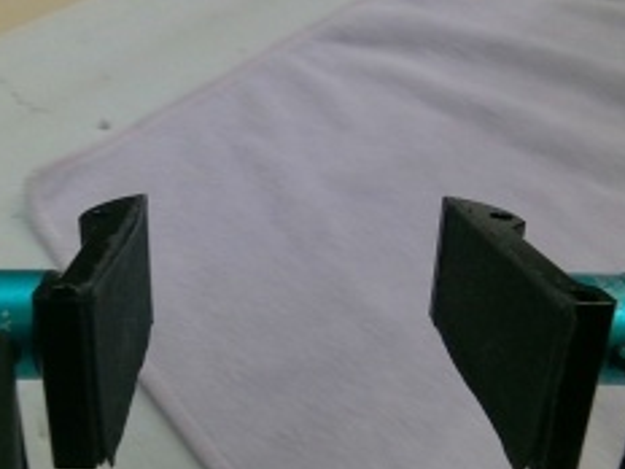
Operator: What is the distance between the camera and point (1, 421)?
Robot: 2.1 in
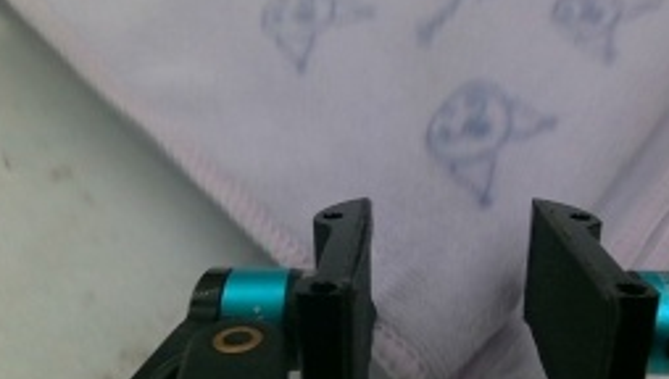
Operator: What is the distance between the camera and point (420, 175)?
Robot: 5.1 in
